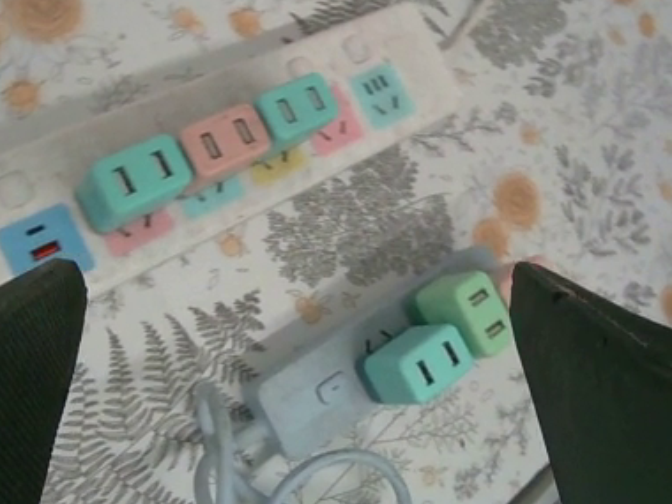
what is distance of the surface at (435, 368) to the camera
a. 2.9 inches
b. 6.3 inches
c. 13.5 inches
c
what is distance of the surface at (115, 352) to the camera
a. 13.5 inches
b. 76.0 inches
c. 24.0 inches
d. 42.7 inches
a
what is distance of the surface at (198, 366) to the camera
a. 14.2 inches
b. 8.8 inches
a
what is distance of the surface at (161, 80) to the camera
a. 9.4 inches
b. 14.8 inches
b
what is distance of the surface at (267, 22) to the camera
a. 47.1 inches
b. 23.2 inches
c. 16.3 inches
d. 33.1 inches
c
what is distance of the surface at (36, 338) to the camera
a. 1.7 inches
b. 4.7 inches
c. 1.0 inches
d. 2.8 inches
b
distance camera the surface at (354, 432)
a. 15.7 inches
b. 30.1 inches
a
